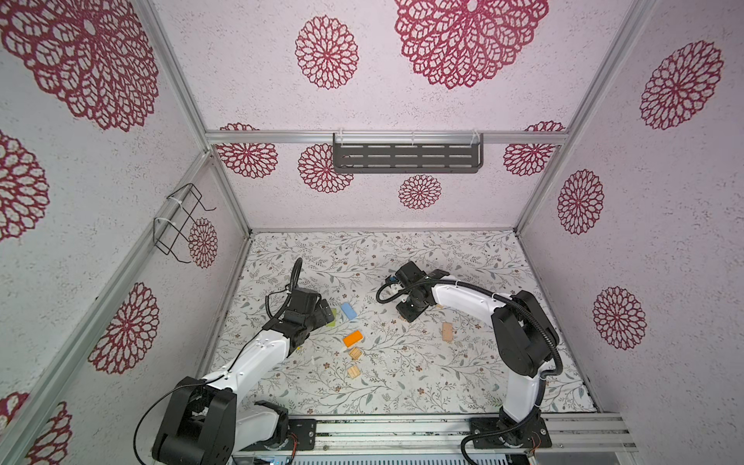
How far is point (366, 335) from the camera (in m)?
0.940
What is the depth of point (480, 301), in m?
0.567
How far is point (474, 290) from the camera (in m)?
0.600
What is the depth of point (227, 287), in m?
1.114
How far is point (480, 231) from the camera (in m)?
1.247
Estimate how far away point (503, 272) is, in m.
1.102
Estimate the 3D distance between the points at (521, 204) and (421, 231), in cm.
42.2
